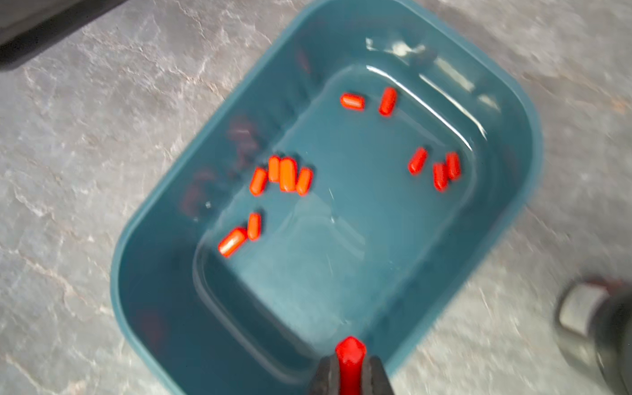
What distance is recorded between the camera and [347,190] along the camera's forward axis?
228 millimetres

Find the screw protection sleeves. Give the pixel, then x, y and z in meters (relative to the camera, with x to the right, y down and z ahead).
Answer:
[287,173], at (-0.020, -0.017, 0.231)

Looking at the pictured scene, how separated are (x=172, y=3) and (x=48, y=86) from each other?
0.130 metres

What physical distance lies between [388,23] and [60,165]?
289 mm

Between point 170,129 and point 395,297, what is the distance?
220 millimetres

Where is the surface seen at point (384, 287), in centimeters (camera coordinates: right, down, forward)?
(5.1, 6.1, 21.5)

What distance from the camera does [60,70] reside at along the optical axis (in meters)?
0.294

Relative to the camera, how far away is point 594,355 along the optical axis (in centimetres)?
15.2

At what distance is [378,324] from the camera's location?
0.210 meters

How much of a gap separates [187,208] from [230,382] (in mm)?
111

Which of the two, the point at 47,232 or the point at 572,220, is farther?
the point at 47,232

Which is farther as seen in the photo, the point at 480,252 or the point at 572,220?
the point at 572,220

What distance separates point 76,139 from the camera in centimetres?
28.2

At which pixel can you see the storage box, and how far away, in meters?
(156, 316), 0.199 meters

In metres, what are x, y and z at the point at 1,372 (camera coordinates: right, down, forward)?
(-0.254, 0.133, 0.270)

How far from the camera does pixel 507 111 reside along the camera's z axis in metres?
0.165

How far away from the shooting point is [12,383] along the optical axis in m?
0.267

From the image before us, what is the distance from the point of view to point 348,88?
238 millimetres

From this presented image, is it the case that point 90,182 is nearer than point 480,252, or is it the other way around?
point 480,252
